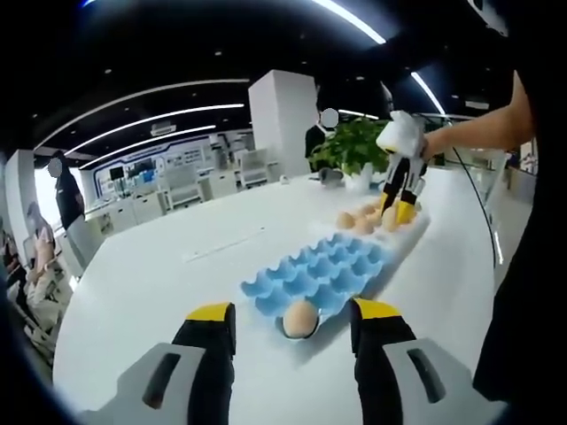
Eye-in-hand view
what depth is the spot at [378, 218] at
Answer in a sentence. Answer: The distance from the camera to the spot at [378, 218] is 41.3 centimetres.
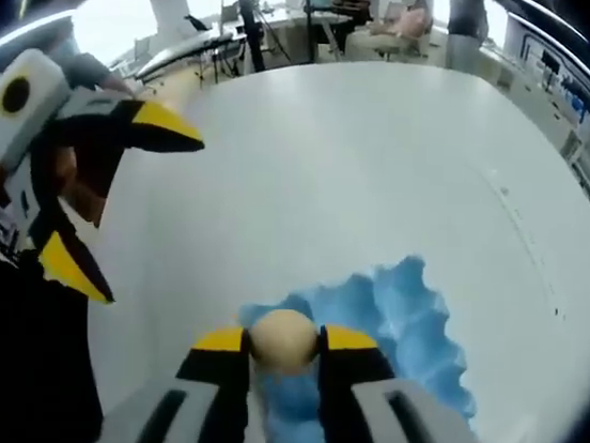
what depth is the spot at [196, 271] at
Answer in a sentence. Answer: The distance from the camera to the spot at [196, 271] is 20.2 centimetres.
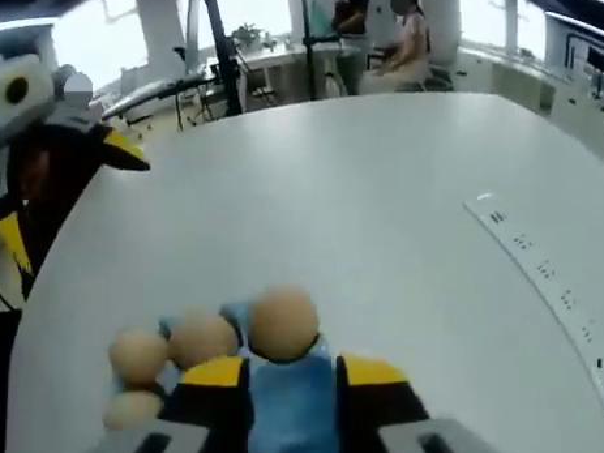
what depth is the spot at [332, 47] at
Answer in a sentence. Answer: The distance from the camera to the spot at [332, 47] is 166.3 centimetres.
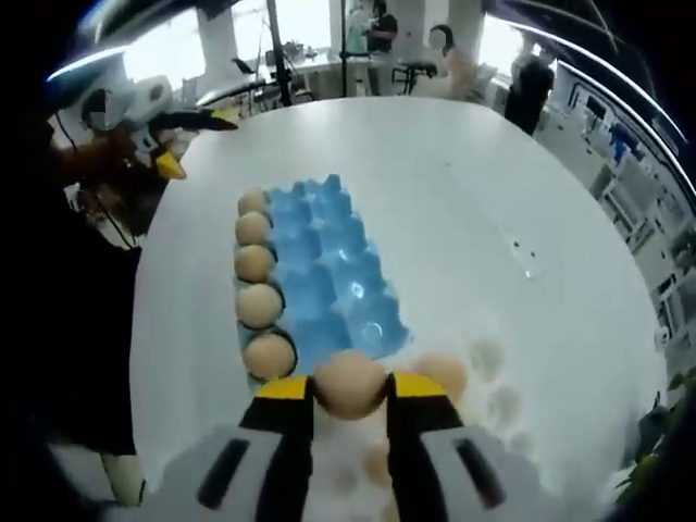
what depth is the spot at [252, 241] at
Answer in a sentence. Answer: The distance from the camera to the spot at [252, 241] is 22.1 centimetres.
